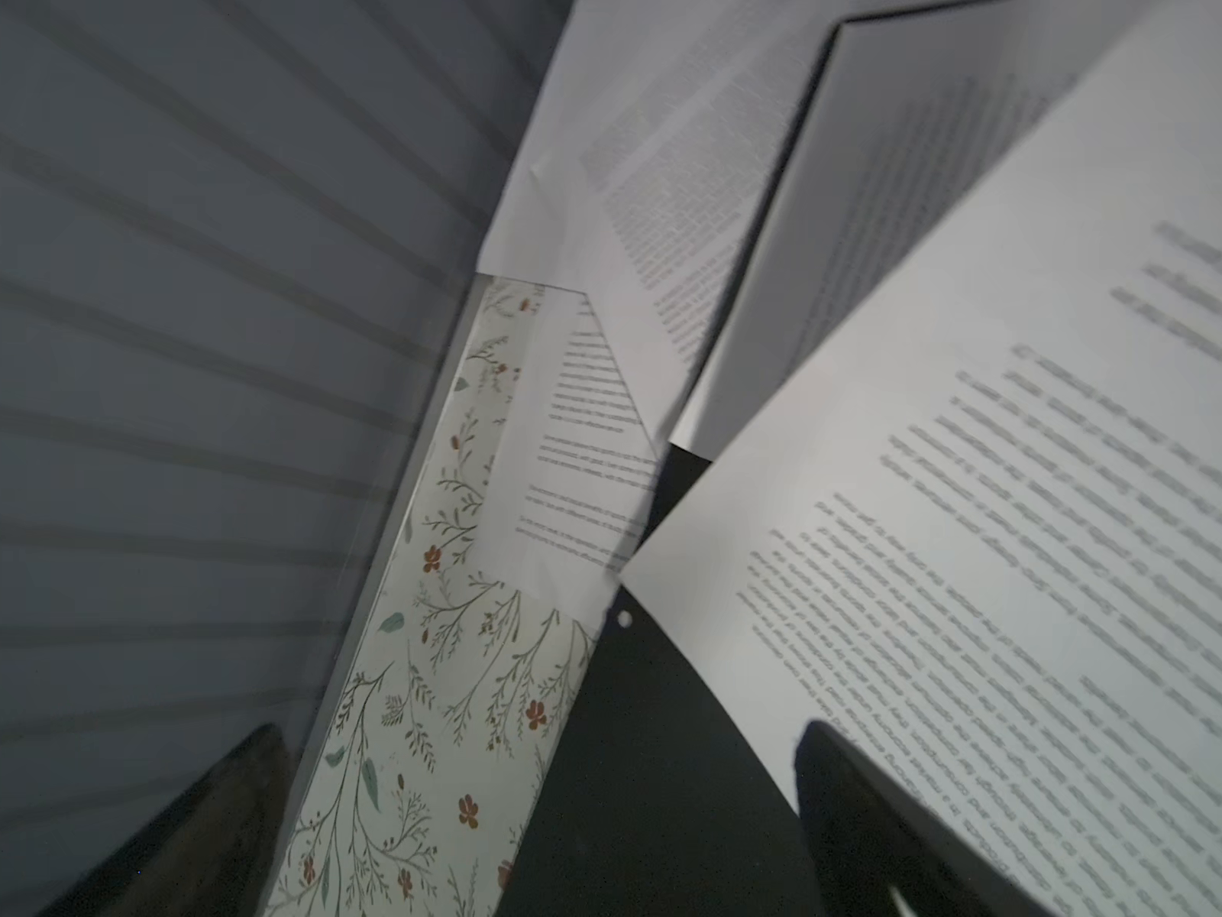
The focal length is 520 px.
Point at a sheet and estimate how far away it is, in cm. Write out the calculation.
Location: (562, 520)
Endpoints: (538, 600), (610, 351)
Size in the image = sqrt((610 - 538)^2 + (600 - 351)^2) = 259 px
Physical size ≈ 14.4 cm
Distance from the camera = focal length * physical size / size in the image = 520 * 14.4 / 259 = 28.9 cm
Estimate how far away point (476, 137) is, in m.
0.395
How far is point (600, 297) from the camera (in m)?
0.317
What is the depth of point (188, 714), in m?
0.368
